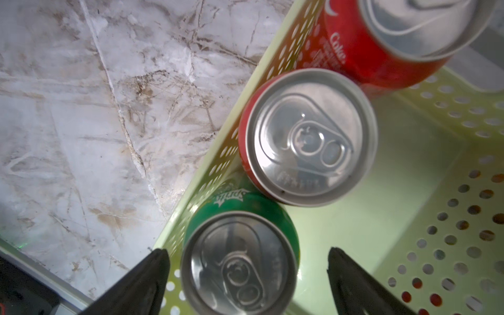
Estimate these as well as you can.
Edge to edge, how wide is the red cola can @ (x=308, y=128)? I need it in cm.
Looks like 5.9 cm.
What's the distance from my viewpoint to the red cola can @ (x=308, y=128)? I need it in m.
0.076 m from the camera.
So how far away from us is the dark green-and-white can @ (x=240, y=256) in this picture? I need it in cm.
I'd estimate 8.2 cm.
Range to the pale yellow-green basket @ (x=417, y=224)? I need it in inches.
7.0 in.
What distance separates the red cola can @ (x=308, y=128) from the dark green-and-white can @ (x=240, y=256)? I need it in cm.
Somewhere around 6.2 cm.
